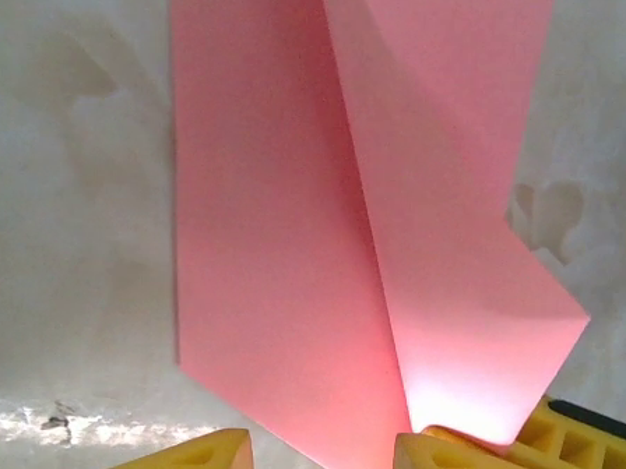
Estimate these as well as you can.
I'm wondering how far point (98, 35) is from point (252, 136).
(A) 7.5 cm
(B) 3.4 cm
B
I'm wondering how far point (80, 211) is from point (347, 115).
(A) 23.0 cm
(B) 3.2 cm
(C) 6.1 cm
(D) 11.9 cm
C
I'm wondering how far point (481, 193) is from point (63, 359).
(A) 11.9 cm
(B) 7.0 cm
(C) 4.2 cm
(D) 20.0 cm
A
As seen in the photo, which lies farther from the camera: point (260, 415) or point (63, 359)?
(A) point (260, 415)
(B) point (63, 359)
A
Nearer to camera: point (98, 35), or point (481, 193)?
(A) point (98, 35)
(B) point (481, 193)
A
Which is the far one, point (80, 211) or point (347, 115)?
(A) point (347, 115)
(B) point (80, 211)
A
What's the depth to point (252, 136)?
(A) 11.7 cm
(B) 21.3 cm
A
